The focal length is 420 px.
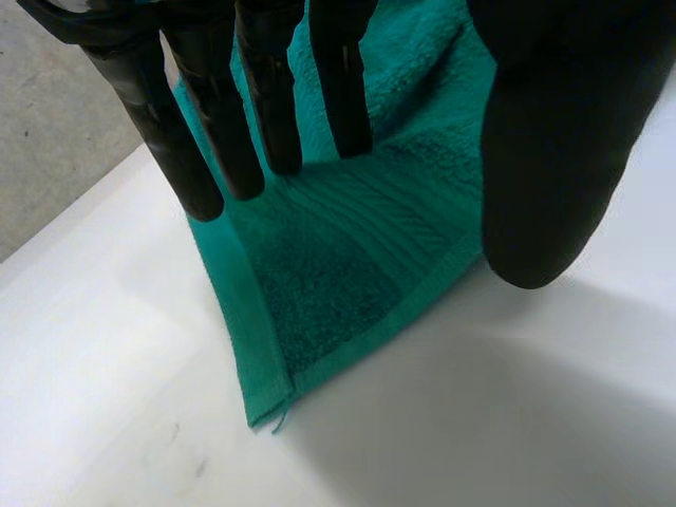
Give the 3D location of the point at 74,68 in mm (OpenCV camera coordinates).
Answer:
(-362, -259, 561)

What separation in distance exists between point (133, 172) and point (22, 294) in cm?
19.2

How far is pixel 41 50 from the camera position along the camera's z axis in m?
0.537

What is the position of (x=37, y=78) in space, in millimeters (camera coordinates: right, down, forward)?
(-397, -235, 541)

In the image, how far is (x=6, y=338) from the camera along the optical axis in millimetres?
308

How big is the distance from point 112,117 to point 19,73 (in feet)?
0.369

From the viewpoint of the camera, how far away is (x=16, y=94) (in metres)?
0.533

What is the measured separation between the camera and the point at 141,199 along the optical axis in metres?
0.398

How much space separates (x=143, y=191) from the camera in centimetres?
41.3

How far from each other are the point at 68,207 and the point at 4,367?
0.385 m

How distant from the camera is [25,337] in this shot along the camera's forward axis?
0.291m

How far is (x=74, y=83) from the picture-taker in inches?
22.27

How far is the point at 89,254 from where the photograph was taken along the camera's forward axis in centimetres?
36.0

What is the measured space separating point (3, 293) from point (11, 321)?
0.116 meters

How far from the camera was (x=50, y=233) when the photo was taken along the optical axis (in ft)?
1.706

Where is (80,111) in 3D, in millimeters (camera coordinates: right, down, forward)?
(-363, -205, 577)
